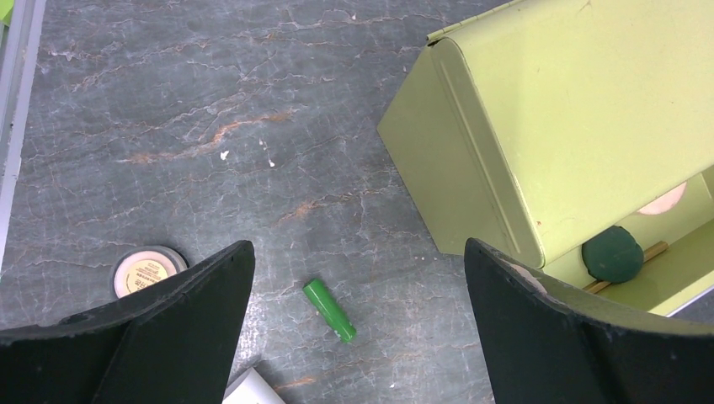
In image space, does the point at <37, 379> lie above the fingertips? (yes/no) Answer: No
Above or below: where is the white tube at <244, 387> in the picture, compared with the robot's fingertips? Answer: Below
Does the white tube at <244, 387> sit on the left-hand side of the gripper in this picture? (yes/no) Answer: Yes
